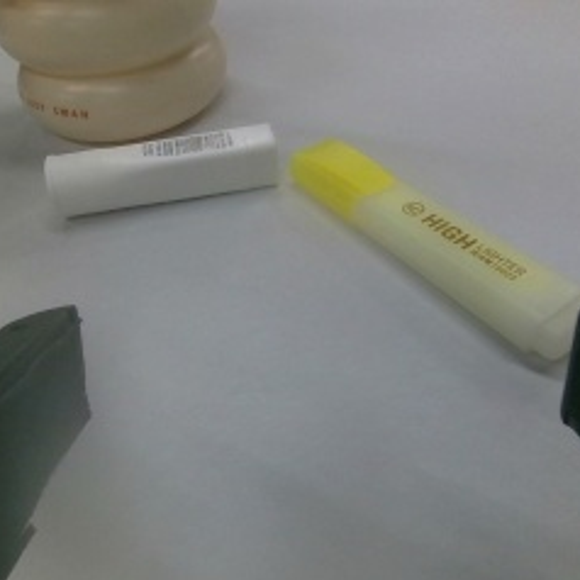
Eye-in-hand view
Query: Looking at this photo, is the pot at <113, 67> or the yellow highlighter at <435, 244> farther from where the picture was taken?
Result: The pot
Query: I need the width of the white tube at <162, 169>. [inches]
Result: 0.9 in
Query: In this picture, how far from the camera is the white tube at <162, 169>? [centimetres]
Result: 19.9 cm
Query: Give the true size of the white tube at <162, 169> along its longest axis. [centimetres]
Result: 8.7 cm
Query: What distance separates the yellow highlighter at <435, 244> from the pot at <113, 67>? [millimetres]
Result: 152 mm
